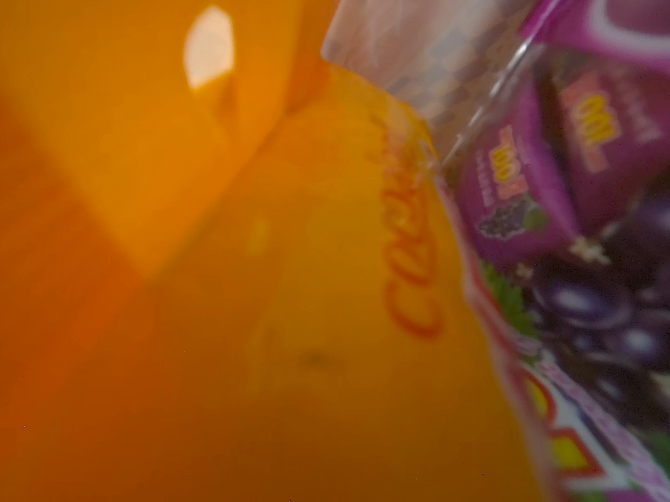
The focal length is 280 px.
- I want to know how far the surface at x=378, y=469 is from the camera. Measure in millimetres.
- The depth is 34 mm.
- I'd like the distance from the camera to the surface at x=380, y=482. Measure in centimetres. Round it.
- 3 cm or so.
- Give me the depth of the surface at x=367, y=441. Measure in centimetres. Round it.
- About 3 cm.
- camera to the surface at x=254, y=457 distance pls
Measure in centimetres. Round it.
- I'd say 3 cm.
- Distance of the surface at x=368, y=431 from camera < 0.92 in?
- Nope
